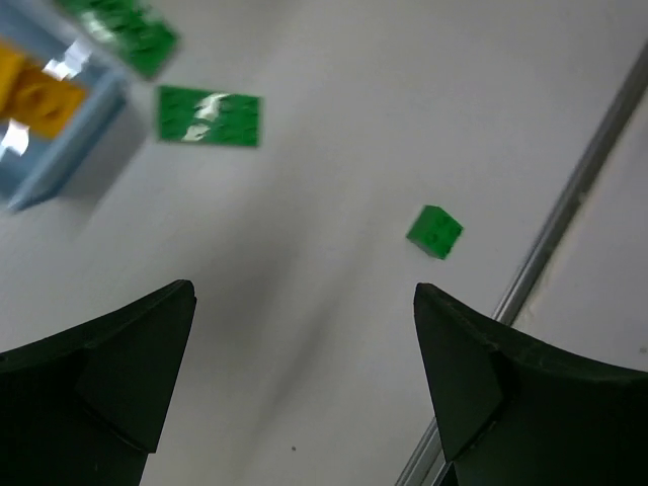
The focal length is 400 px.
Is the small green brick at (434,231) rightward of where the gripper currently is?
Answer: Yep.
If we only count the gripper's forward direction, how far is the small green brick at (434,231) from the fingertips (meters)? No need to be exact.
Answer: Approximately 0.12 meters.
